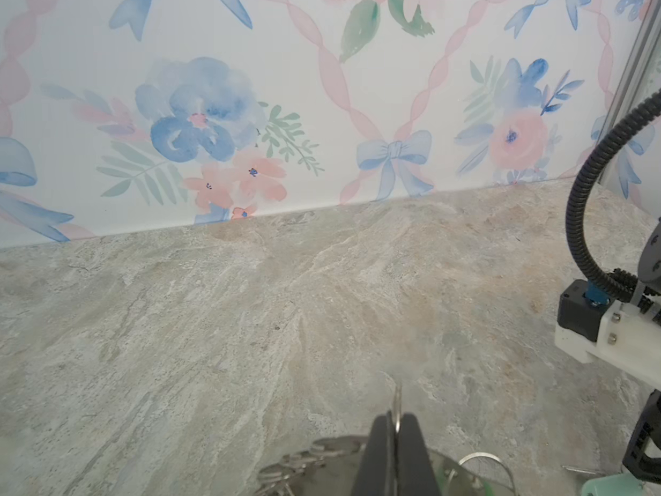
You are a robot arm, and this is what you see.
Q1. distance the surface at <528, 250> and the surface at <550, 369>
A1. 20.4 cm

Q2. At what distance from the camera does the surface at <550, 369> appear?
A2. 35.2 cm

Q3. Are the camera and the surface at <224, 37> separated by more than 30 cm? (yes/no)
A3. yes

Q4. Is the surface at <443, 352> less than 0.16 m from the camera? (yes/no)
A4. no

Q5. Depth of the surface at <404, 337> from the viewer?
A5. 40.0 cm

